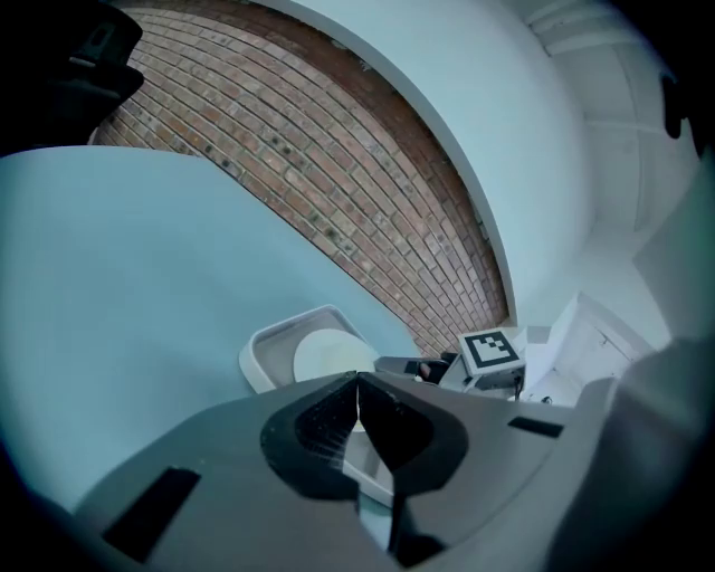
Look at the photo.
### Locate the tray and estimate the distance from the camera (millimetres). Write null for anything that's not in the picture.
column 268, row 349, 177 millimeters

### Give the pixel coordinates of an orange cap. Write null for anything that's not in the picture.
null

### Find the depth of the surface at column 255, row 218. Measure in millimetres.
447

### Where along the depth axis is the surface at column 382, row 170, counting from the camera in millimetres?
600

